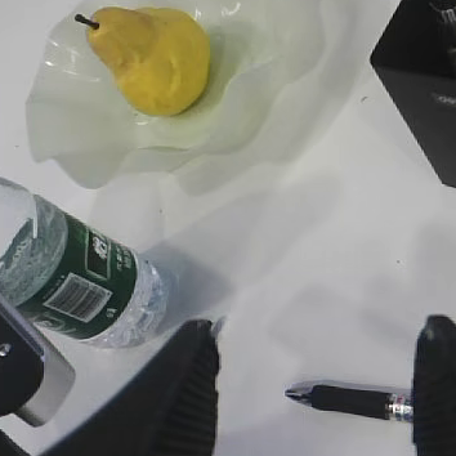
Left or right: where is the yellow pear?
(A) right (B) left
(B) left
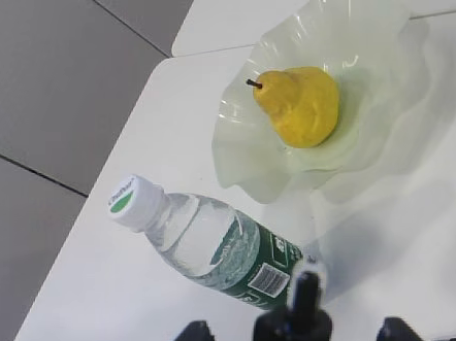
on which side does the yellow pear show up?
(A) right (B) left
(A) right
